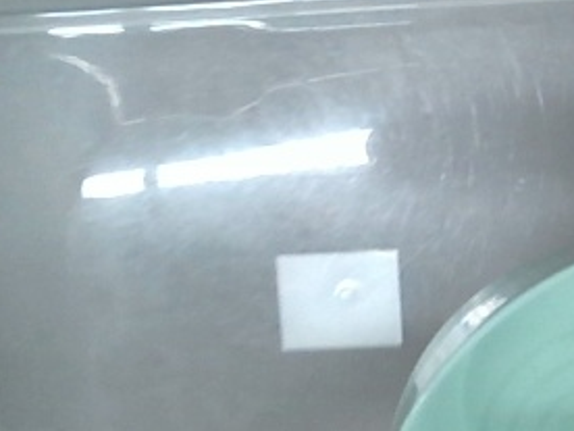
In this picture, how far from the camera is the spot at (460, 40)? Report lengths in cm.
About 28.2 cm
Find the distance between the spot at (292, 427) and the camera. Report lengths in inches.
About 12.1 in
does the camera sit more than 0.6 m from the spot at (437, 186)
No
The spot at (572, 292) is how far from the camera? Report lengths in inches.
About 7.9 in
